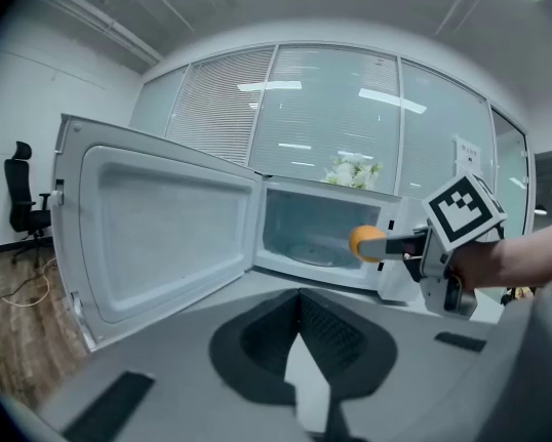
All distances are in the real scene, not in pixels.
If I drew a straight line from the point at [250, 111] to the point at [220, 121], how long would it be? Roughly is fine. Around 11 in
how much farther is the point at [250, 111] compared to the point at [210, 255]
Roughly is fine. Around 32 in
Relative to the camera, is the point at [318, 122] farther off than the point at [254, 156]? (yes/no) No
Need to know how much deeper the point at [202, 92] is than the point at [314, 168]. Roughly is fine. Around 9 in
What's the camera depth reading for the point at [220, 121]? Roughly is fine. Around 46 in
